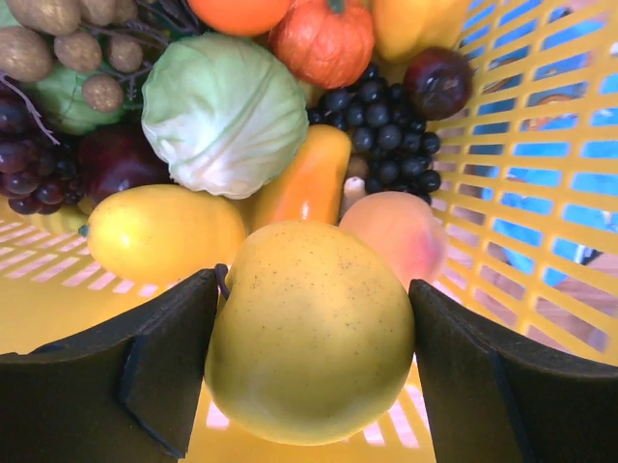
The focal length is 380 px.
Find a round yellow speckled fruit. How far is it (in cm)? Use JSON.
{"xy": [309, 338], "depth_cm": 10.9}
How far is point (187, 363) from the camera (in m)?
0.112
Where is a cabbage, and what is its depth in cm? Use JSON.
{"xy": [222, 111], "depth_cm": 20.0}
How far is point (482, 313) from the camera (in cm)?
23.3
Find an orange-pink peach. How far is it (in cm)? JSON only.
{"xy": [398, 236], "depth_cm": 23.7}
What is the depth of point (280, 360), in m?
0.109
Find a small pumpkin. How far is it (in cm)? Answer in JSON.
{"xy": [323, 43], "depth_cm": 24.4}
